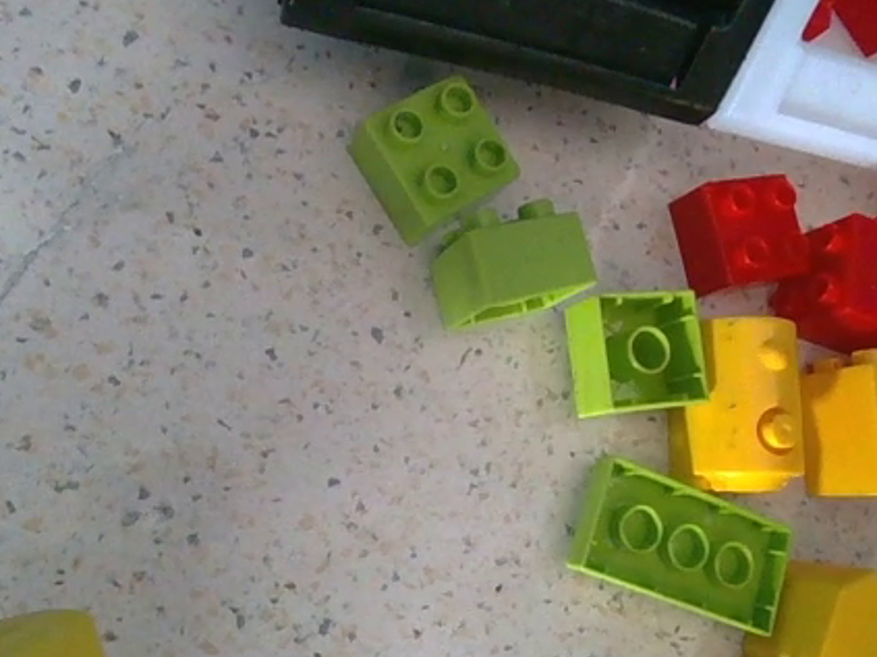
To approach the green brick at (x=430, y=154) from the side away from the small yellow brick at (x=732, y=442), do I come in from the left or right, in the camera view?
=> Left.
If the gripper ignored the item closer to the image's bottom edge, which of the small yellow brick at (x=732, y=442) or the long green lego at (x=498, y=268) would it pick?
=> The long green lego.
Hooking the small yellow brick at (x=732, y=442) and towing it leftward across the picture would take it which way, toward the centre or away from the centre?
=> Toward the centre.
